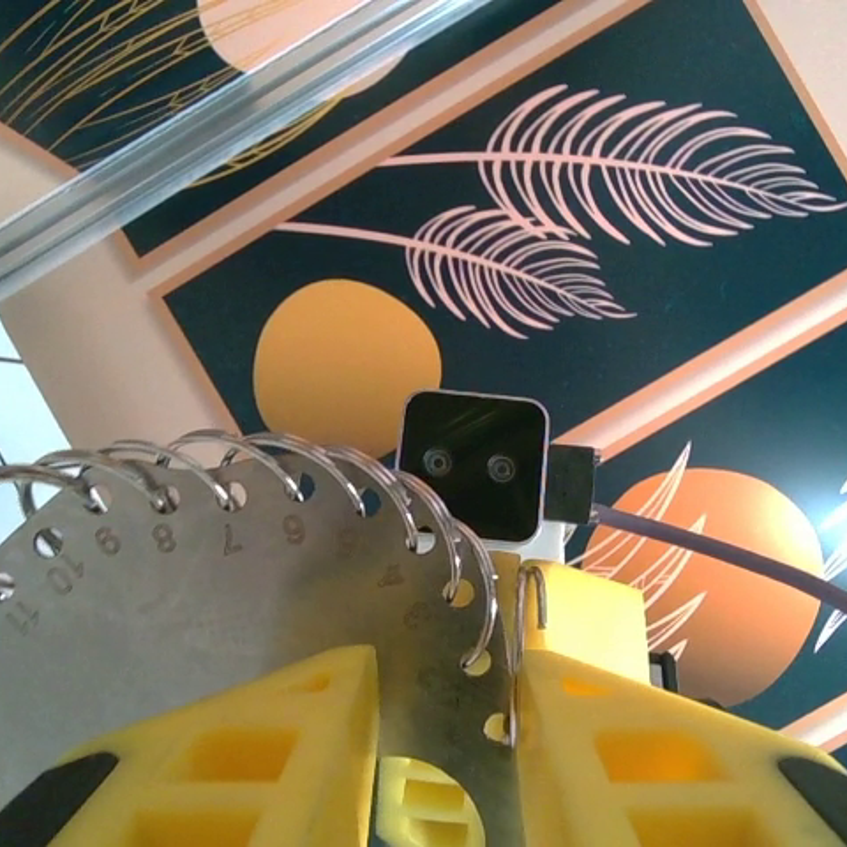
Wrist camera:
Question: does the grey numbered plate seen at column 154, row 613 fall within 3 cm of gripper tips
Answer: No

